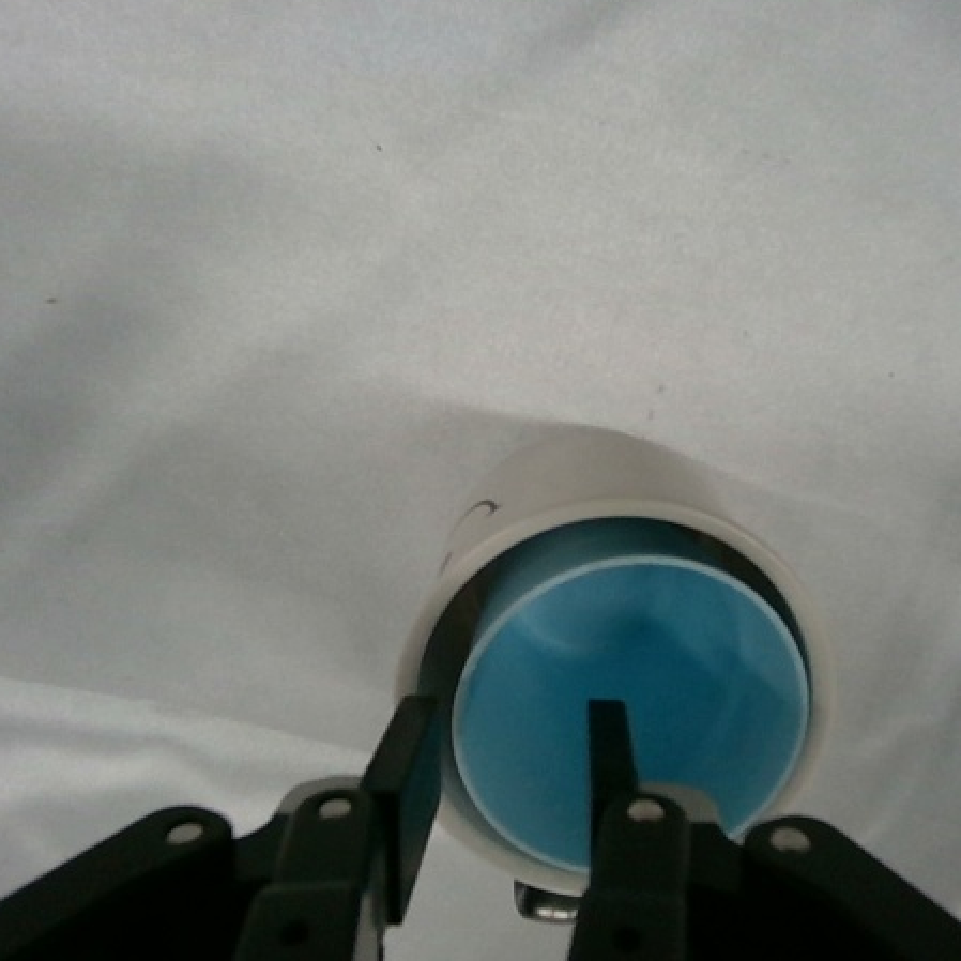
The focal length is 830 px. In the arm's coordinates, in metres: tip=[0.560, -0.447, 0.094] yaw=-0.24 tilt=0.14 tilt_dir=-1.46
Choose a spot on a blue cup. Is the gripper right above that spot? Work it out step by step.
Blue cup: at (602, 608)
Where the gripper would land: (513, 660)
Offset right in the image ≈ 0.025 m
Offset up in the image ≈ 0.002 m
Image right, in the arm's axes = (cos(yaw), sin(yaw)) = (cos(-0.24), sin(-0.24)) = (0.971, -0.238)
Image up, in the arm's axes = (-sin(yaw), cos(yaw)) = (0.238, 0.971)
Move = offset right · image right + offset up · image up = 0.025 · (0.971, -0.238) + 0.002 · (0.238, 0.971) = (0.025, -0.004) m
New position = tip + move = (0.560, -0.447) + (0.025, -0.004) = (0.585, -0.451) m
Length of the move = √(0.025² + (-0.004)²) = 0.025 m
Lined up (within 0.02 m)? 0.025 ≥ 0.02, so no
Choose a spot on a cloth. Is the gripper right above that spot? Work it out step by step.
Cloth: at (264, 232)
Where the gripper would land: (513, 660)
Offset right in the image ≈ -0.067 m
Offset up in the image ≈ 0.109 m
Image right, in the arm's axes = (cos(yaw), sin(yaw)) = (cos(-0.24), sin(-0.24)) = (0.971, -0.238)
Image up, in the arm's axes = (-sin(yaw), cos(yaw)) = (0.238, 0.971)
Move = offset right · image right + offset up · image up = -0.067 · (0.971, -0.238) + 0.109 · (0.238, 0.971) = (-0.039, 0.122) m
New position = tip + move = (0.560, -0.447) + (-0.039, 0.122) = (0.521, -0.325) m
Length of the move = √((-0.039)² + 0.122²) = 0.128 m
Lined up (within 0.02 m)? 0.128 ≥ 0.02, so no
